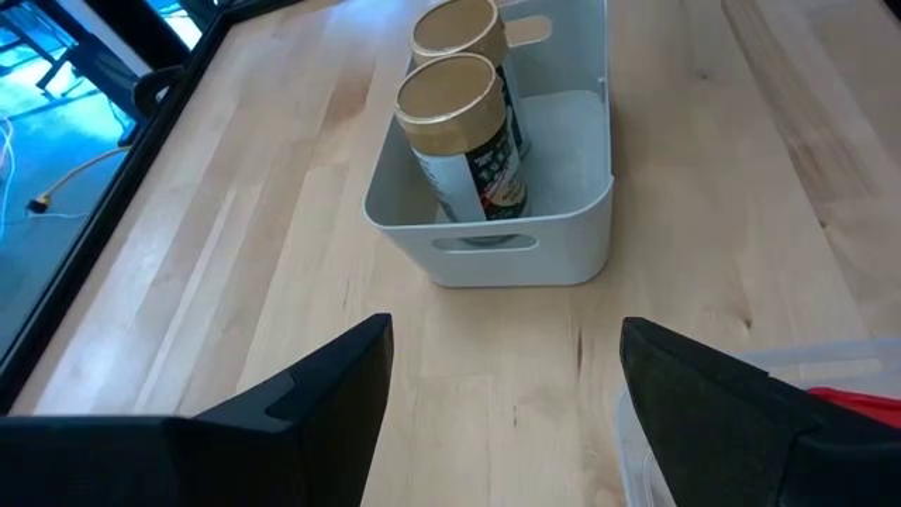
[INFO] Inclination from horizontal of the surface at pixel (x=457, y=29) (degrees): 5
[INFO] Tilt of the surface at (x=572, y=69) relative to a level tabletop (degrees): 88
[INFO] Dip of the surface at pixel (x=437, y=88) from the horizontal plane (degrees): 3
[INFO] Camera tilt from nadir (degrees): 38
